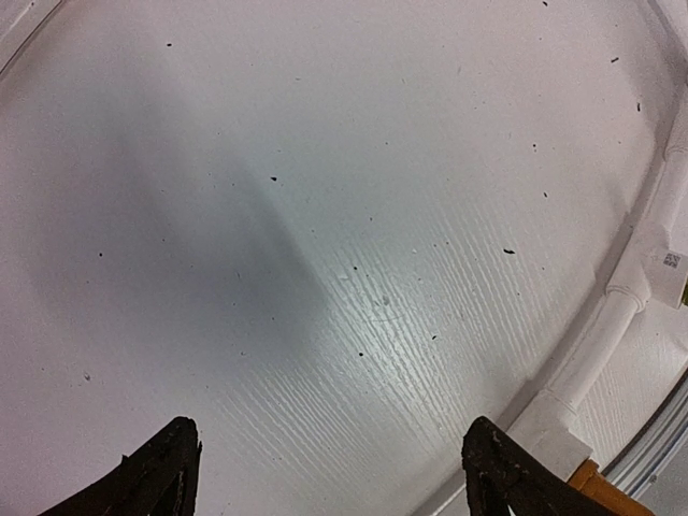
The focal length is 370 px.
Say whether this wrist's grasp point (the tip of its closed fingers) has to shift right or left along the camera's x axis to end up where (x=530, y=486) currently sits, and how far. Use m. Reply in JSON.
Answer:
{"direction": "right", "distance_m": 0.040}

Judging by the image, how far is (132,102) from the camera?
0.16 metres

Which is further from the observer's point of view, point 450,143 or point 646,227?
point 646,227

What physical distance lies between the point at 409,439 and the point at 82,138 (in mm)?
256

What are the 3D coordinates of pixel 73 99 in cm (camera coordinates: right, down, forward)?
(-14.4, -8.4, 15.5)

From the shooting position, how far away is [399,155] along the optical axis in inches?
7.38

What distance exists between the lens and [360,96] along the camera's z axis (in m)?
0.18

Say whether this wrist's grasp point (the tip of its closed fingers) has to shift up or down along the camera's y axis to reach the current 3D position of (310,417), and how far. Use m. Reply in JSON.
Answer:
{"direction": "down", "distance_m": 0.041}

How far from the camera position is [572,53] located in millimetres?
205

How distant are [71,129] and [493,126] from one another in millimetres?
242

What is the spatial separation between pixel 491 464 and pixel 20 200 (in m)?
0.24

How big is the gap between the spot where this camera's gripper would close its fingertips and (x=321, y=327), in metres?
0.09

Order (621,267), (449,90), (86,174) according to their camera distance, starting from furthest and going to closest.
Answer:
1. (621,267)
2. (449,90)
3. (86,174)

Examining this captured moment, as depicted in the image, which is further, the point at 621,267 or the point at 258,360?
the point at 621,267

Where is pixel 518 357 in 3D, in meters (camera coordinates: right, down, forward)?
(0.119, 0.069, 0.211)

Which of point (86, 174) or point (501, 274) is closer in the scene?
point (86, 174)

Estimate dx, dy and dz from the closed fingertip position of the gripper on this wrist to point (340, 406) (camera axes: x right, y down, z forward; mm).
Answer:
(3, 35, 98)

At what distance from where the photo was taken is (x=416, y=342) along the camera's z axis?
196 millimetres

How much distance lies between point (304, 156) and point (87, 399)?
0.609 feet

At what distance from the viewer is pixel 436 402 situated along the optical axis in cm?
20.2

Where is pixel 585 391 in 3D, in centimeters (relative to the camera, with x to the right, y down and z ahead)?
(17.0, 9.6, 19.6)

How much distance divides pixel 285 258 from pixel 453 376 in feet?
0.40

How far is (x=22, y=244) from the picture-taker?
0.15m

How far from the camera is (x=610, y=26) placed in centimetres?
21.2

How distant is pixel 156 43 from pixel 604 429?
439 millimetres

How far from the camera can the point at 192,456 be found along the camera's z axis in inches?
3.45

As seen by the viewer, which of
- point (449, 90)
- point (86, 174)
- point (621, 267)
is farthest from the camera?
point (621, 267)
